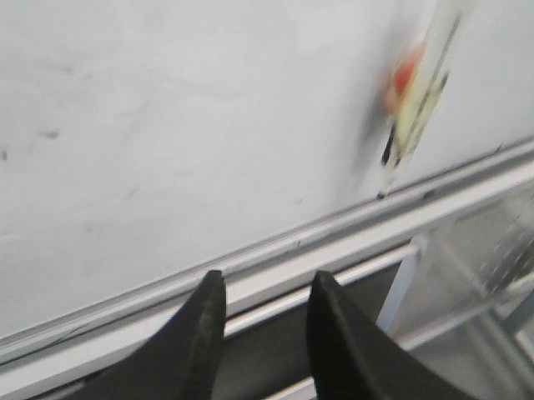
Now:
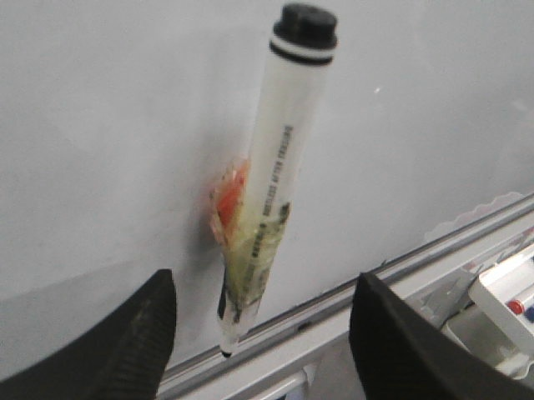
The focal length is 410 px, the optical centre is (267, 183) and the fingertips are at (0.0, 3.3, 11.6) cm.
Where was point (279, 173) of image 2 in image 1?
[447, 53]
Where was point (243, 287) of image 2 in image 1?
[406, 138]
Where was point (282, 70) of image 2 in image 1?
out of view
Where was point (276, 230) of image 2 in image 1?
[435, 97]
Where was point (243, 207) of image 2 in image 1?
[417, 76]
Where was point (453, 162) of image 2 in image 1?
out of view
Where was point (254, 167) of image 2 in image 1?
[429, 45]
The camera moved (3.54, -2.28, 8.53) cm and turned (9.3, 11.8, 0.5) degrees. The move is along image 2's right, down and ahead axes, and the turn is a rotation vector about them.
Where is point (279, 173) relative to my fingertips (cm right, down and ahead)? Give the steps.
In image 1: (447, 53)
Lens distortion: small
Without the rotation = (447, 53) rotated by (-9.3, -11.8, -0.5) degrees = (348, 128)
Parallax in x = 348 - 279 = 69 px
Pixels from centre = 348 - 267 = 81 px
Depth = (focal length * move right - pixels from centre * move ahead) / parallax = (410 * 3.54 - 81 * 8.53) / 69 = (1451.4 - 690.93) / 69 = 760.47 / 69 = 11.0 cm
Right of the camera = (x - centre x) * depth / focal length = (279 - 267) * 11.0 / 410 = 0.3 cm
Down from the camera = (y - centre y) * depth / focal length = (173 - 183) * 11.0 / 410 = -0.3 cm
From the fingertips = (right, down, depth) - fingertips = (0.3, -0.3, 11.0) - (0.0, 3.3, 11.6) = (0.3, -3.6, -0.6) cm
Is that point where the fingertips would close? no
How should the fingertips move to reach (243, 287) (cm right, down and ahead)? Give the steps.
In image 1: (406, 138)
Lens distortion: small
Without the rotation = (406, 138) rotated by (-9.3, -11.8, -0.5) degrees = (316, 205)
Parallax in y = 205 - 287 = -82 px
Pixels from centre = 205 - 183 = 22 px
Depth = (focal length * move down - pixels from centre * move ahead) / parallax = (410 * (-2.28) - 22 * 8.53) / (-82) = (-934.8 - 187.66) / (-82) = -1122.46 / (-82) = 13.7 cm
Right of the camera = (x - centre x) * depth / focal length = (243 - 267) * 13.7 / 410 = -0.8 cm
Down from the camera = (y - centre y) * depth / focal length = (287 - 183) * 13.7 / 410 = 3.5 cm
From the fingertips = (right, down, depth) - fingertips = (-0.8, 3.5, 13.7) - (0.0, 3.3, 11.6) = (-0.8, 0.2, 2.1) cm
Is that point where the fingertips would close? no
